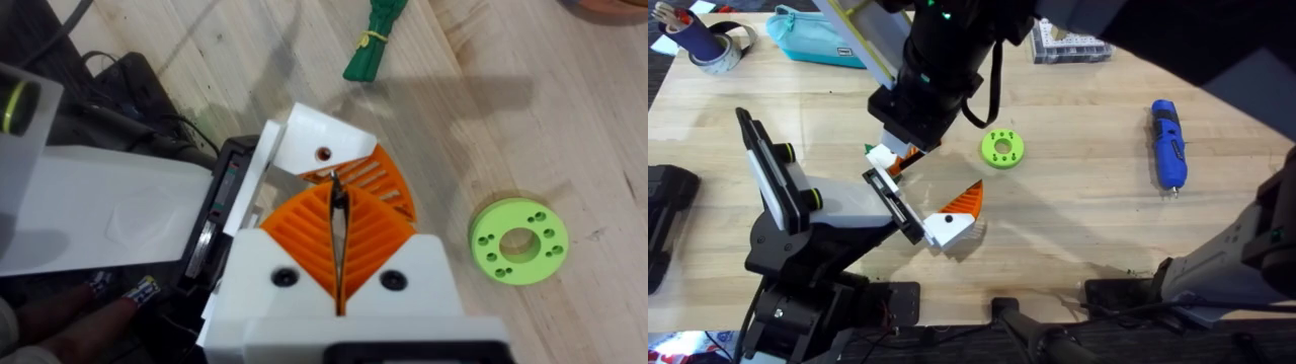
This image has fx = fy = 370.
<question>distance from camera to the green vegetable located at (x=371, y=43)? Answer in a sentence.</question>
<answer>From the viewpoint of this photo, the green vegetable located at (x=371, y=43) is 34.2 cm away.</answer>
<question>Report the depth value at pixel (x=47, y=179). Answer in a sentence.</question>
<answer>Pixel (x=47, y=179) has a depth from the camera of 14.1 cm.</answer>
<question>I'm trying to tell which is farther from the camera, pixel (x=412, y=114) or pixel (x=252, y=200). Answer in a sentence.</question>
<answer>Depth comparison of pixel (x=412, y=114) and pixel (x=252, y=200): the farther is pixel (x=412, y=114).</answer>
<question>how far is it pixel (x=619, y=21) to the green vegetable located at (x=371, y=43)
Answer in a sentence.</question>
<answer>The 3D distance between pixel (x=619, y=21) and the green vegetable located at (x=371, y=43) comes to 21.2 cm.</answer>
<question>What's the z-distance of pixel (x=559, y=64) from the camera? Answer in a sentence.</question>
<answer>From the viewpoint of this photo, pixel (x=559, y=64) is 33.4 cm away.</answer>
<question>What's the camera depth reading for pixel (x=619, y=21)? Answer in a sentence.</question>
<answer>Pixel (x=619, y=21) appears at a camera distance of 32.0 cm.</answer>
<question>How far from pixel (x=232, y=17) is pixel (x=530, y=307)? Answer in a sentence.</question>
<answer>From pixel (x=530, y=307) to pixel (x=232, y=17) it is 43.1 cm.</answer>
